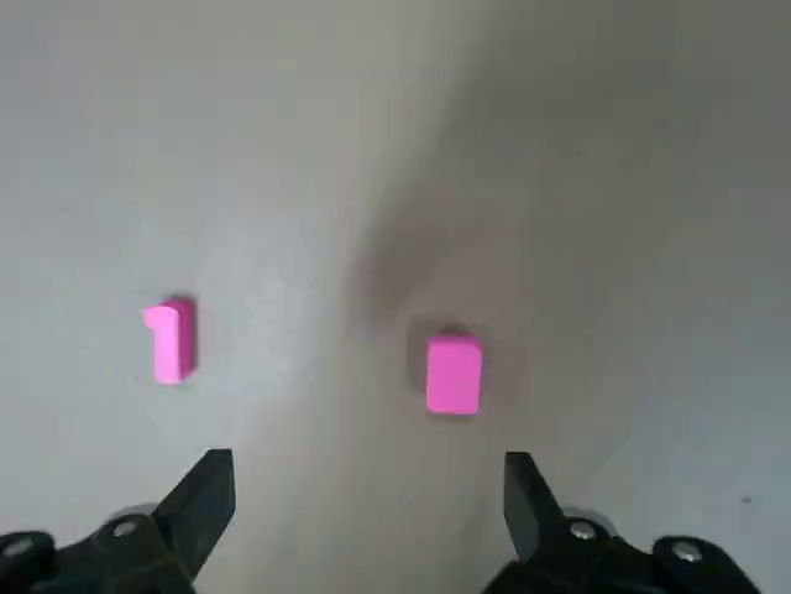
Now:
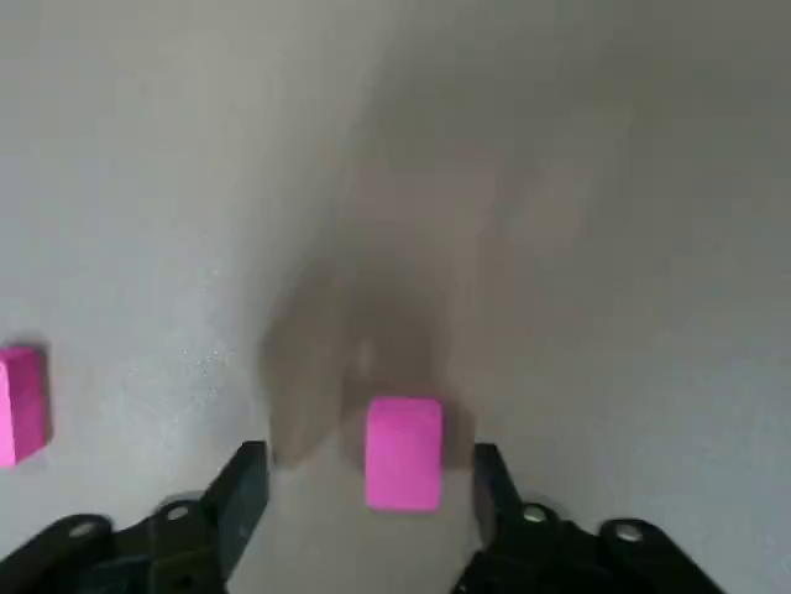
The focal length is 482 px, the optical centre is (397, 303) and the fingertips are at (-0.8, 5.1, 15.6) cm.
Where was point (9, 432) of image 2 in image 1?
[175, 359]
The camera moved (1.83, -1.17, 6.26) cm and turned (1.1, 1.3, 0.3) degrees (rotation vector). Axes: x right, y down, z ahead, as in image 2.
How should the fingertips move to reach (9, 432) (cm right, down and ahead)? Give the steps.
Same point in image 1: (175, 359)
Lens distortion: small
Without the rotation = (175, 359) rotated by (-1.1, -1.3, -0.3) degrees = (161, 370)
Shift in x = 161 - 9 = 152 px
Pixels from centre = 161 - 397 = -236 px
Depth = (focal length · move right - pixels from centre · move ahead) / shift = (482 · 1.83 - (-236) · 6.26) / 152 = (882.06 - (-1477.36)) / 152 = 2359.42 / 152 = 15.5 cm
Right of the camera ≈ -12.7 cm
Down from the camera ≈ 4.2 cm
Offset = (right, down, depth) - fingertips = (-12.7, 4.2, 15.5) - (-0.8, 5.1, 15.6) = (-11.9, -0.9, -0.1) cm
Between the fingers? no
